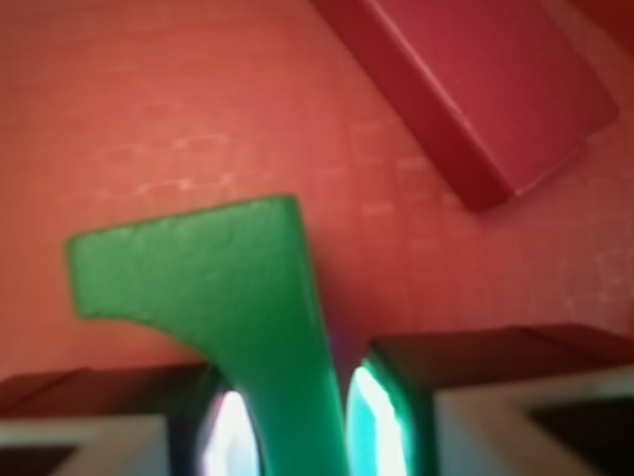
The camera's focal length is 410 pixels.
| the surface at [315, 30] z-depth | 0.08m |
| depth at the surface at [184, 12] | 0.08m |
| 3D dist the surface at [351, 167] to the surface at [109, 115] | 0.05m |
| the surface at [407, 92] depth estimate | 0.08m |
